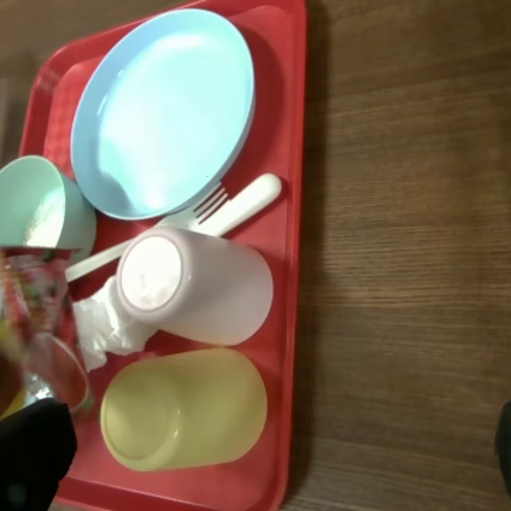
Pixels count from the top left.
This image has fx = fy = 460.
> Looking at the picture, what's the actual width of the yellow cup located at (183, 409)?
60 millimetres
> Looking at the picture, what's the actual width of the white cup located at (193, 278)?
63 millimetres
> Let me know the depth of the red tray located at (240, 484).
299 millimetres
